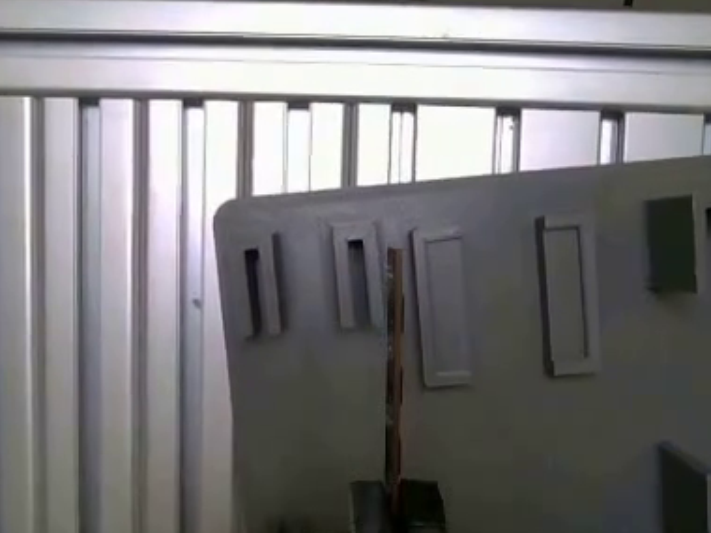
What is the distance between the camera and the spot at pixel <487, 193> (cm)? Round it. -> 28 centimeters
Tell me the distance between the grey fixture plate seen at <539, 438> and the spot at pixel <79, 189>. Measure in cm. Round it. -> 20 centimeters
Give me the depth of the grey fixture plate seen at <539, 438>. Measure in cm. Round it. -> 28 centimeters
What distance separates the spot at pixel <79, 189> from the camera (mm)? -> 282 millimeters
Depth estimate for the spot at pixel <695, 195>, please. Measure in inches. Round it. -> 9 inches
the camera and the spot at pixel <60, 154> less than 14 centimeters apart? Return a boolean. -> false
